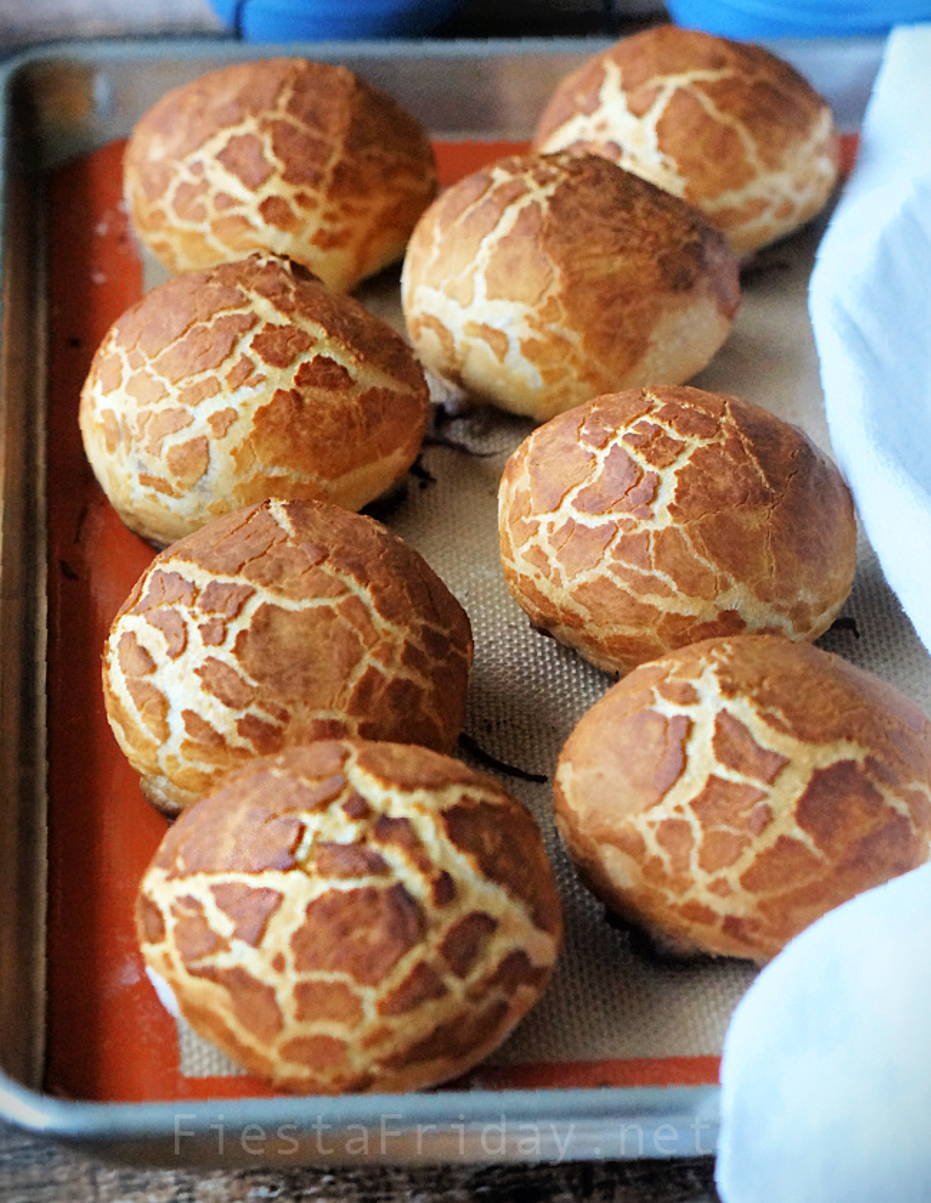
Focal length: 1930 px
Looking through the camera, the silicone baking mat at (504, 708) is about 59.0 centimeters away.
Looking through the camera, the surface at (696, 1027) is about 51.8 centimeters away.
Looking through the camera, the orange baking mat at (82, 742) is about 58.6 centimeters away.
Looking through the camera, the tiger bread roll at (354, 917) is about 46.7 centimeters away.
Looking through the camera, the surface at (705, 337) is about 65.2 centimeters away.
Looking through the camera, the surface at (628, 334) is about 63.3 centimeters away.
